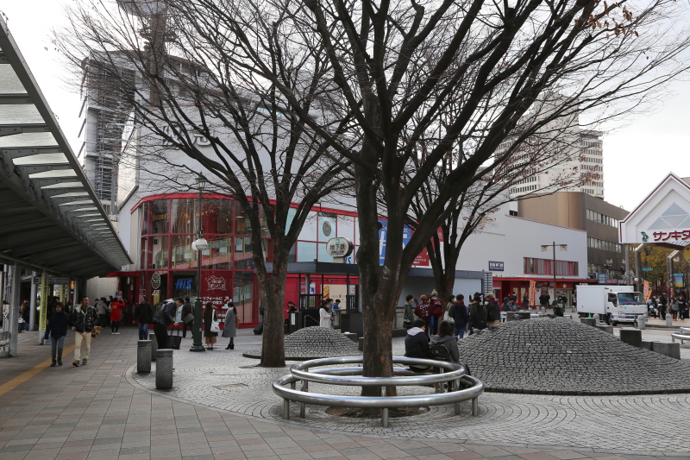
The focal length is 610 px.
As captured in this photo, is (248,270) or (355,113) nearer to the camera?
(355,113)

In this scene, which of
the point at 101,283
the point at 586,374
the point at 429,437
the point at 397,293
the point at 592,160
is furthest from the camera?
the point at 101,283

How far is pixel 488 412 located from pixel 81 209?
466 inches

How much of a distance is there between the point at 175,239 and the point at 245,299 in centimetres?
506

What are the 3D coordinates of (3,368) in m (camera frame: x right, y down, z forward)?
(-8.18, 3.33, 14.59)

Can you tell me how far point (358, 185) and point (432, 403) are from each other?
387 centimetres

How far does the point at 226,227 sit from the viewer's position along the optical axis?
3334cm

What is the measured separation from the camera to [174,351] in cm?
1938

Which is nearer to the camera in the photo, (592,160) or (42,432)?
(42,432)

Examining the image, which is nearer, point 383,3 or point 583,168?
point 383,3

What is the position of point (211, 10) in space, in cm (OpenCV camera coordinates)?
(-204, -335, 930)

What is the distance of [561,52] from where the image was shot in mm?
8461

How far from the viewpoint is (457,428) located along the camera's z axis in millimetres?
7770

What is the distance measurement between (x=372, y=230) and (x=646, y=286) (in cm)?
3645

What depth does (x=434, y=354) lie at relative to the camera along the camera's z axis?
1063 cm

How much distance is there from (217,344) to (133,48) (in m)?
13.1

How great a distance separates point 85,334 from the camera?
50.4 ft

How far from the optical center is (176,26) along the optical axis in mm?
10586

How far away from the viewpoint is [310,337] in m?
17.9

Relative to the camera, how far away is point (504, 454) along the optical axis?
6395mm

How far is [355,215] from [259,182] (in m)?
20.2

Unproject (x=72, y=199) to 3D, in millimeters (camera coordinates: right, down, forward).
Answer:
(-6052, -671, 13523)

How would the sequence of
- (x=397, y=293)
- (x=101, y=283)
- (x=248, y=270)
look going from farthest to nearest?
(x=101, y=283) > (x=248, y=270) > (x=397, y=293)
